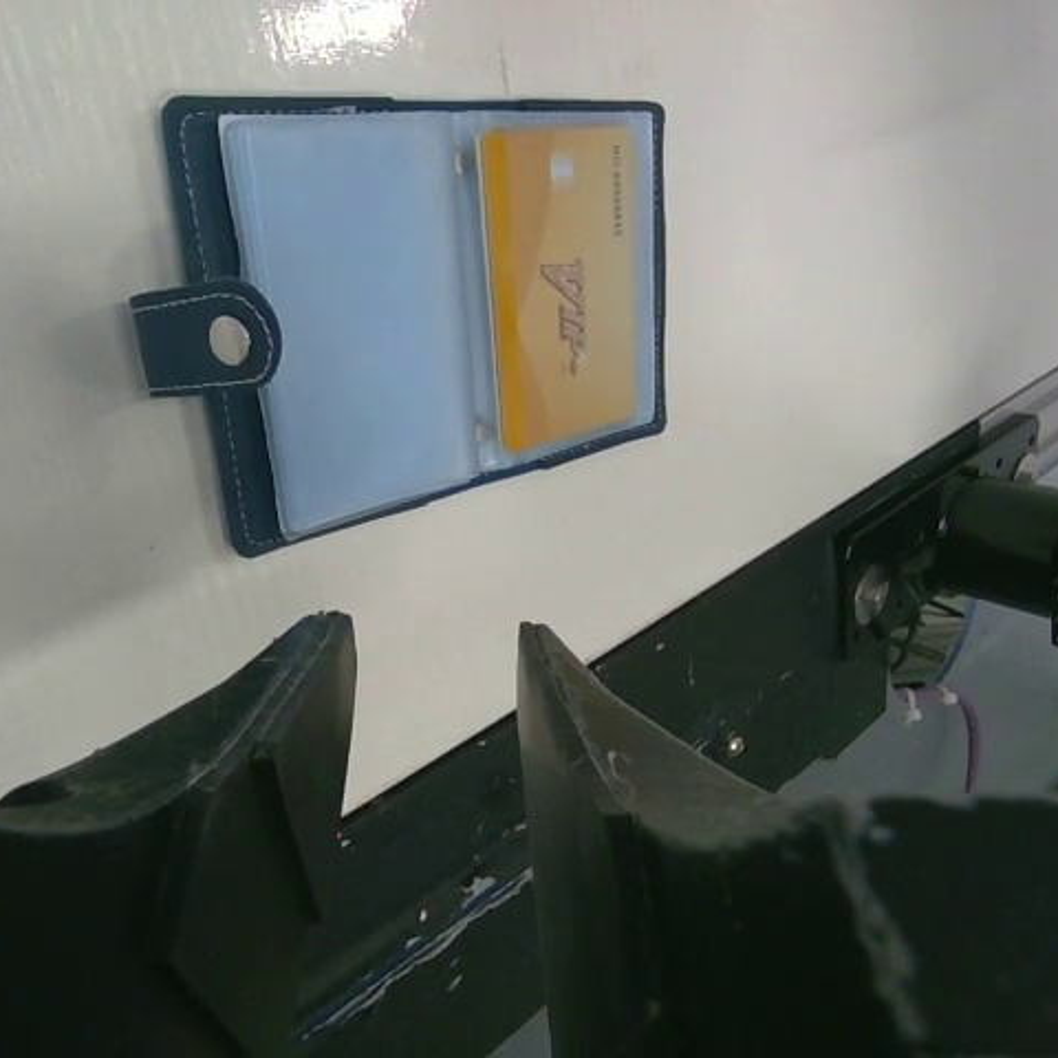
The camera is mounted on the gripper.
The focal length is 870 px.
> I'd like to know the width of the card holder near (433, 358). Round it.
10 centimetres.
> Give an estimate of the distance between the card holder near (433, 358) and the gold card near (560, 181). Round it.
6 centimetres.
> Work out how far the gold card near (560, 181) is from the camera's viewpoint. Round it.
24 centimetres.
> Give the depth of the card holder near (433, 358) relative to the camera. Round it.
23 centimetres.
